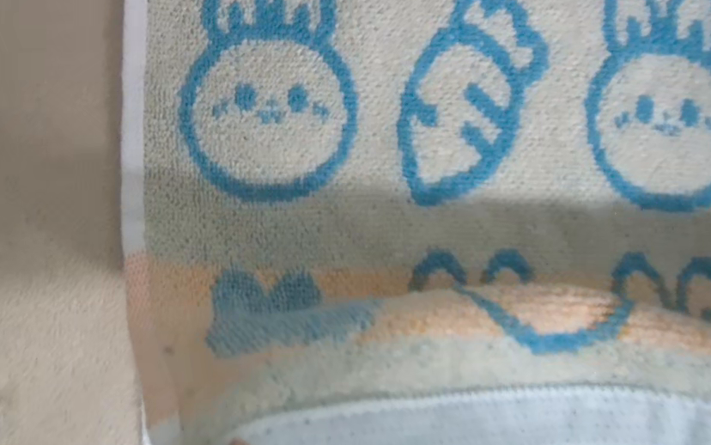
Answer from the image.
Looking through the camera, the spot at (344, 265) is about 7 inches away.
Comparing the spot at (469, 196) and the spot at (39, 104), the more distant object is the spot at (469, 196).
The estimated depth of the spot at (32, 226) from the camera is 6 inches.
The spot at (277, 430) is at a depth of 4 inches.
The depth at the spot at (98, 411) is 6 inches.
